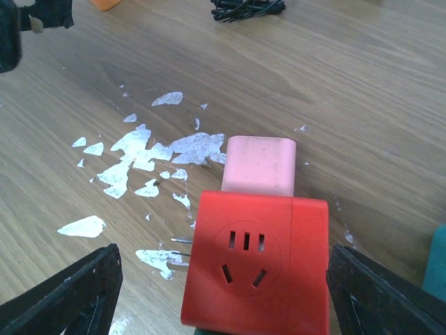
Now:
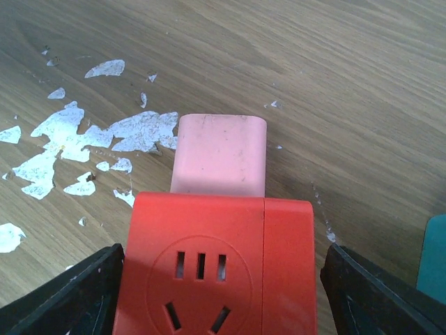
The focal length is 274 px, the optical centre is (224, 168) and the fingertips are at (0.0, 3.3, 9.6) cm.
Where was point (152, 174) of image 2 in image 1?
[203, 182]
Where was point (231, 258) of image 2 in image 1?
[268, 237]
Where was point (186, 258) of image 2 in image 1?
[236, 235]
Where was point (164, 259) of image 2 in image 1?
[221, 235]
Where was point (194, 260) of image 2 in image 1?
[241, 237]
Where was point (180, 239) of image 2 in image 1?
[232, 222]
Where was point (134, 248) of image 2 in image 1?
[200, 227]
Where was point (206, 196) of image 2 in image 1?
[251, 194]
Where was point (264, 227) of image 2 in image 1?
[292, 217]
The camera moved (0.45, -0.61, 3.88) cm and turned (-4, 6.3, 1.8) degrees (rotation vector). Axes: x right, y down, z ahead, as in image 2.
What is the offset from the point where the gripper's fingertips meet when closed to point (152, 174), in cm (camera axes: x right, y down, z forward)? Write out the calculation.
In image 1: (203, 182)
Lens distortion: small
Corrected for the turn = (203, 182) rotated by (4, -6.3, -1.8) degrees = (173, 164)
Shift in x = 173 − 152 = 21 px
Pixels from centre = 173 − 224 = -51 px
Depth = (focal length × move right − pixels from centre × move ahead) ÷ shift = (274 × 0.45 − (-51) × 3.88) ÷ 21 = (123.3 − (-197.88)) ÷ 21 = 321.18 ÷ 21 = 15.3 cm
Right of the camera = (x − centre x) × depth ÷ focal length = (152 − 224) × 15.3 ÷ 274 = -4.0 cm
Down from the camera = (y − centre y) × depth ÷ focal length = (174 − 168) × 15.3 ÷ 274 = 0.3 cm
From the fingertips = (right, down, depth) − fingertips = (-4.0, 0.3, 15.3) − (0.0, 3.3, 9.6) = (-4.0, -3.0, 5.7) cm
Would the fingertips close on that exact spot? no
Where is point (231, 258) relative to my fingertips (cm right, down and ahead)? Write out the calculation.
In image 1: (268, 237)
Lens distortion: small
Corrected for the turn = (268, 237) rotated by (4, -6.3, -1.8) degrees = (239, 215)
Shift in y = 215 − 258 = -43 px
Pixels from centre = 215 − 168 = 47 px
Depth = (focal length × move down − pixels from centre × move ahead) ÷ shift = (274 × (-0.61) − 47 × 3.88) ÷ (-43) = (-167.14 − 182.36) ÷ (-43) = -349.5 ÷ (-43) = 8.1 cm
Right of the camera = (x − centre x) × depth ÷ focal length = (231 − 224) × 8.1 ÷ 274 = 0.2 cm
Down from the camera = (y − centre y) × depth ÷ focal length = (258 − 168) × 8.1 ÷ 274 = 2.7 cm
From the fingertips = (right, down, depth) − fingertips = (0.2, 2.7, 8.1) − (0.0, 3.3, 9.6) = (0.2, -0.6, -1.5) cm
Would the fingertips close on that exact spot? maybe
